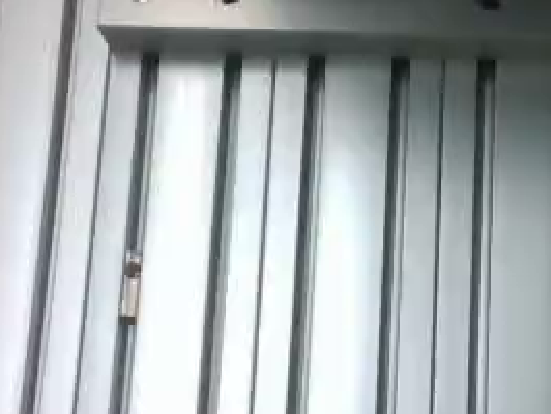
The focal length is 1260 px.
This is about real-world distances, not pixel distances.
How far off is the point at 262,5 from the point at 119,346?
5.03 inches

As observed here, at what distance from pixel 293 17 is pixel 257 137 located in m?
0.044

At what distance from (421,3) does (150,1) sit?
94 millimetres

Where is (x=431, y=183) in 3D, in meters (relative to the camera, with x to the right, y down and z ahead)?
(0.054, -0.008, 0.438)

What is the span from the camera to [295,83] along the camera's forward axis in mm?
453

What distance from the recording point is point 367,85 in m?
0.450

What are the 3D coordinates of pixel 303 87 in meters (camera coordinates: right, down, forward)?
(0.010, -0.042, 0.452)

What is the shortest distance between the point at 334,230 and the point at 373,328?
37mm

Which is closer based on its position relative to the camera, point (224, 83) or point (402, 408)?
point (402, 408)

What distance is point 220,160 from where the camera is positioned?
450 mm

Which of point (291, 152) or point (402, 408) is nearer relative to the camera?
point (402, 408)

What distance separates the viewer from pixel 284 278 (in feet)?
1.420

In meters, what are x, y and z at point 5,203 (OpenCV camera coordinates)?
(-0.095, -0.001, 0.454)

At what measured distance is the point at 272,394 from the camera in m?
0.422

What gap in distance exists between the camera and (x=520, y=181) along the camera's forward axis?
0.434 meters

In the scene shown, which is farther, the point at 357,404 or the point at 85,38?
the point at 85,38

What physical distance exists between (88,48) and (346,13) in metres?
0.097

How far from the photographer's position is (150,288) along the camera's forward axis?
0.437 meters

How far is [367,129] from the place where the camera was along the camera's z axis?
445 millimetres

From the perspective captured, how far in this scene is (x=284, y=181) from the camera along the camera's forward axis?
1.452ft

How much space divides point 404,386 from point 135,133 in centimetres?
13.1
